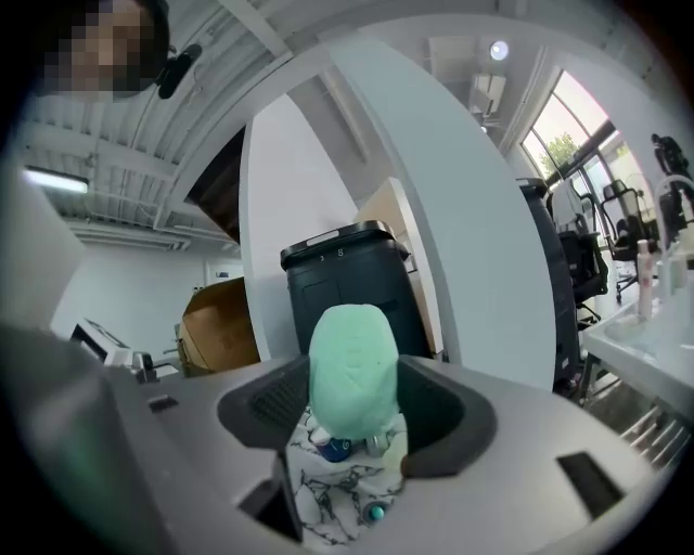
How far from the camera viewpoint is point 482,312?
9.22 inches

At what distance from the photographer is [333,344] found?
9.7cm

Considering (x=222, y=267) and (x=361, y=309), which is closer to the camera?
(x=361, y=309)

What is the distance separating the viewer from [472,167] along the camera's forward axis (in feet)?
0.768

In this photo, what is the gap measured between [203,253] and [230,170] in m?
2.221

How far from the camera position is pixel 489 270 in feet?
0.755

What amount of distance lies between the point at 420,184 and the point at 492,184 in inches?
5.55

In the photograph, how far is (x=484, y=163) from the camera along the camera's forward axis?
0.735 feet

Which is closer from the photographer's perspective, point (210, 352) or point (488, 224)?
point (488, 224)

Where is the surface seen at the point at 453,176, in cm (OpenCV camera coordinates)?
(19.4, -18.8, 24.9)

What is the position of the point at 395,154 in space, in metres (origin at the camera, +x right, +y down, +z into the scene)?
(0.101, -0.278, 0.316)

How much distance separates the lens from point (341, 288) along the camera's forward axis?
24.49 inches

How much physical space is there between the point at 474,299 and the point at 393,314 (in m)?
0.365

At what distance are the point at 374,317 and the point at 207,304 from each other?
3.366ft

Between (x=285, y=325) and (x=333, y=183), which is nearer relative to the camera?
(x=285, y=325)

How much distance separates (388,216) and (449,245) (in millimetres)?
1599

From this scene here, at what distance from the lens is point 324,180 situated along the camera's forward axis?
2.087 metres

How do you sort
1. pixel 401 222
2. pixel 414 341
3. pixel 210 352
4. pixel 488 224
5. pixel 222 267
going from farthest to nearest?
1. pixel 222 267
2. pixel 401 222
3. pixel 210 352
4. pixel 414 341
5. pixel 488 224

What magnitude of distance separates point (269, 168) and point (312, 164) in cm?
102.2

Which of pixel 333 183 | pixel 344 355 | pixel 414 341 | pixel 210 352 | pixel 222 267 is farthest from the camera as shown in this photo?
pixel 222 267

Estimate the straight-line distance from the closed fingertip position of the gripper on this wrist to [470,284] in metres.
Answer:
0.255

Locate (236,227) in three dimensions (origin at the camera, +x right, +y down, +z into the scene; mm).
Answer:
(-1691, -729, 2091)

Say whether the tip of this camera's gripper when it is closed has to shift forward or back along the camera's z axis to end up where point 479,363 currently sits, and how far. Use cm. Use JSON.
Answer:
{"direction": "forward", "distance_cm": 12.4}

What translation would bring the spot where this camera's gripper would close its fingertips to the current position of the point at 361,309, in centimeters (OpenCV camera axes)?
(1.4, -3.1, 0.0)

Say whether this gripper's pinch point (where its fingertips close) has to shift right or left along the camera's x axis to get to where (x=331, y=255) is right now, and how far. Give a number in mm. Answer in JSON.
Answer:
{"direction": "left", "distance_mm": 70}

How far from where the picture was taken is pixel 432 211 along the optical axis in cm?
26.8

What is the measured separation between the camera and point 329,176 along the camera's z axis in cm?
229.3
